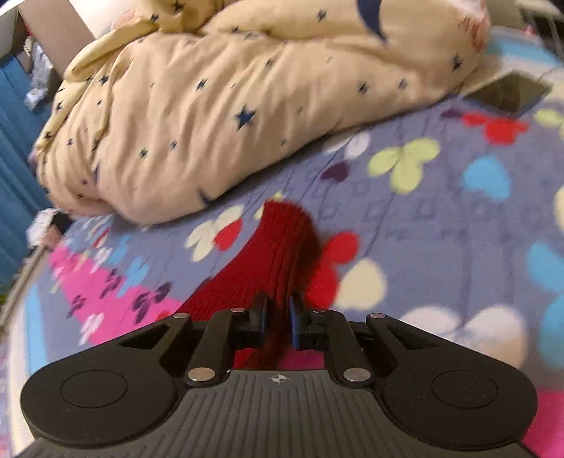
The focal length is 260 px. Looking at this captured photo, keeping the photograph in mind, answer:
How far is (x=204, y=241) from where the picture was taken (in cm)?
28.6

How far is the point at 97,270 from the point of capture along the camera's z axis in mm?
421

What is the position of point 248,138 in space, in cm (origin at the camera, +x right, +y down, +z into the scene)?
(-3.2, -10.0, 26.0)

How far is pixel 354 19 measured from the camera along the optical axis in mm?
200

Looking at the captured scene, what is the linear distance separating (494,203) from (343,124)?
0.18 meters

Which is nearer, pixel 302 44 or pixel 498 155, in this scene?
pixel 498 155

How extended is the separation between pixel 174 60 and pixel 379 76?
0.751ft

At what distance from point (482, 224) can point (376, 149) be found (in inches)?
5.28

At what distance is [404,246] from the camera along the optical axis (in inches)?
6.14

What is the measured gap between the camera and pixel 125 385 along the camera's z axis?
1.84 inches

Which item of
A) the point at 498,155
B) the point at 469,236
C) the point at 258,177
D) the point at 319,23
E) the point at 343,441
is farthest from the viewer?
the point at 258,177

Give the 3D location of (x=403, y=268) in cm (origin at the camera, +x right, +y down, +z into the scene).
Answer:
(7.5, 1.9, 14.7)

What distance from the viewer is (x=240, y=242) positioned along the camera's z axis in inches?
9.78

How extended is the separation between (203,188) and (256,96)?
12.2 cm

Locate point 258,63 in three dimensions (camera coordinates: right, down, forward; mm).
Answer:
(-23, -184, 238)

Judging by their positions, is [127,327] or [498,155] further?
[127,327]

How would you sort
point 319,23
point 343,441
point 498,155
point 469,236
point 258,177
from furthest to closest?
point 258,177 > point 319,23 > point 498,155 > point 469,236 > point 343,441

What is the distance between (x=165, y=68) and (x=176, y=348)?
0.985 feet

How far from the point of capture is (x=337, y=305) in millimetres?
155

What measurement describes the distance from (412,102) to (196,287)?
0.978ft

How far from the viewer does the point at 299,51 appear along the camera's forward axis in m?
0.23

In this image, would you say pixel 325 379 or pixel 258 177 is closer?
pixel 325 379

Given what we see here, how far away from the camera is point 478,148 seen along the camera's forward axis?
16.8cm
